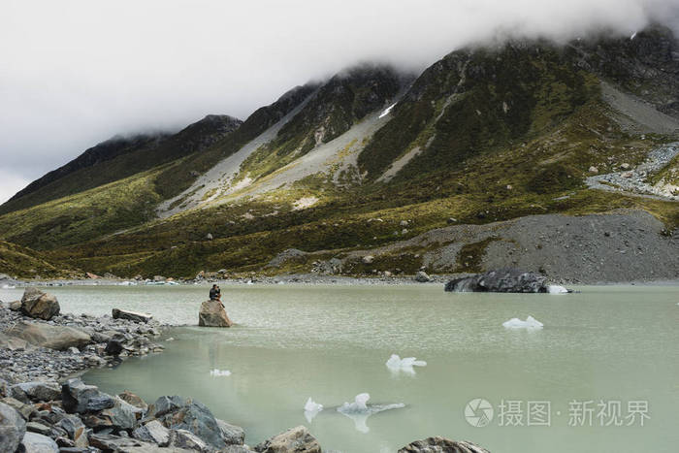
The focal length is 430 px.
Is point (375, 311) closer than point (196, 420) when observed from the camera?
No

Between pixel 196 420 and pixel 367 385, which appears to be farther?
pixel 367 385

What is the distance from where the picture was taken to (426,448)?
9.64 meters

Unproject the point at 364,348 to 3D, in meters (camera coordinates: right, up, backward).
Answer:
(1.46, -7.20, -25.58)

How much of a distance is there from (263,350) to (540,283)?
61391 mm

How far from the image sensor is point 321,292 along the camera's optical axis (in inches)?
3145

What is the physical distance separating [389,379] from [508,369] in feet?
18.8

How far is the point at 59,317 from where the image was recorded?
3472cm

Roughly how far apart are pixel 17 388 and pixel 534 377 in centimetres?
1817

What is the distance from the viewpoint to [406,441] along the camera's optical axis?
1179 centimetres

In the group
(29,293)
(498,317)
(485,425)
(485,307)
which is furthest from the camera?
(485,307)

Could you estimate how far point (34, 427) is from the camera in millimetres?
9047

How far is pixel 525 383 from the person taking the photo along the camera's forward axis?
56.1ft

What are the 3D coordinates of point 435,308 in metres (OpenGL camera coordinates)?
(10.55, -9.10, -47.91)

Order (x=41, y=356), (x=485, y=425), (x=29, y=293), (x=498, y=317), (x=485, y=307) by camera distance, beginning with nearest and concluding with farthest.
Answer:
(x=485, y=425) → (x=41, y=356) → (x=29, y=293) → (x=498, y=317) → (x=485, y=307)

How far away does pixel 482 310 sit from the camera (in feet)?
150

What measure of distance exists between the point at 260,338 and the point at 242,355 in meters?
6.33

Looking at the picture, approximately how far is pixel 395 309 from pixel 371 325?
1233 cm

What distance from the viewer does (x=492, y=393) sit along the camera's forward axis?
1592cm

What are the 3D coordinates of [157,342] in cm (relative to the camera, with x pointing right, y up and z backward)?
(-1234, -790, -2944)

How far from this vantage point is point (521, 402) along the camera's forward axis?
14.8 m

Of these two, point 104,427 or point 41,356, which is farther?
point 41,356

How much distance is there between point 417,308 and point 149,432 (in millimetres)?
39966
